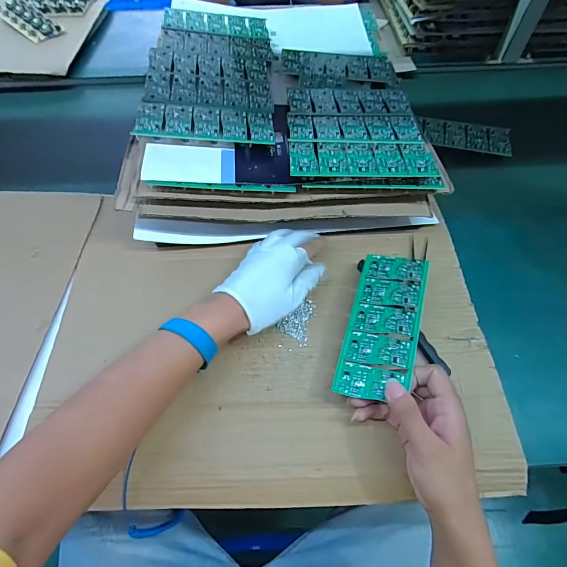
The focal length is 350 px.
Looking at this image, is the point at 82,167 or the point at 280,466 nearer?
the point at 280,466

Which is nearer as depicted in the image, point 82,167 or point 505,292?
point 505,292

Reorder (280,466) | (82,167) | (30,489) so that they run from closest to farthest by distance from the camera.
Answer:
(30,489), (280,466), (82,167)

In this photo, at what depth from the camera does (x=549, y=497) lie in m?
0.84

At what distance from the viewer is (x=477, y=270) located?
0.52 meters

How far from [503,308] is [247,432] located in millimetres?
393

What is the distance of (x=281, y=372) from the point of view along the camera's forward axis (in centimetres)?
39.6

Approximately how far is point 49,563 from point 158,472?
1.106 feet

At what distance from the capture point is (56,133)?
698 mm

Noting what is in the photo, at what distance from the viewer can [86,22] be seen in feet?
2.67

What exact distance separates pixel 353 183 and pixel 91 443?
1.262ft

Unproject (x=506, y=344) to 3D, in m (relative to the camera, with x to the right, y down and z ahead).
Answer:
(0.308, 0.085, 0.483)

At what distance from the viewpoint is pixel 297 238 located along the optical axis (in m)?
0.42

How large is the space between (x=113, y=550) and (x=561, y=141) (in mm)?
904

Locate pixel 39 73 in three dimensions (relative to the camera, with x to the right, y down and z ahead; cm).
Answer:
(-47.9, -41.2, 68.8)

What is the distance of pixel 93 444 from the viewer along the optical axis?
0.896ft

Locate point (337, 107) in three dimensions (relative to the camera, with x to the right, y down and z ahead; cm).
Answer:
(7.8, -25.4, 50.6)

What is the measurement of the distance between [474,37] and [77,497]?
0.99 meters

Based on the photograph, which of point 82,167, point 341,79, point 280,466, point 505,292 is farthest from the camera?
point 82,167

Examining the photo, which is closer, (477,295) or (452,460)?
(452,460)

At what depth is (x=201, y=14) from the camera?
61.7cm

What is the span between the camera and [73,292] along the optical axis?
1.449 ft

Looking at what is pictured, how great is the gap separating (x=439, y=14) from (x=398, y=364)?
2.436 ft
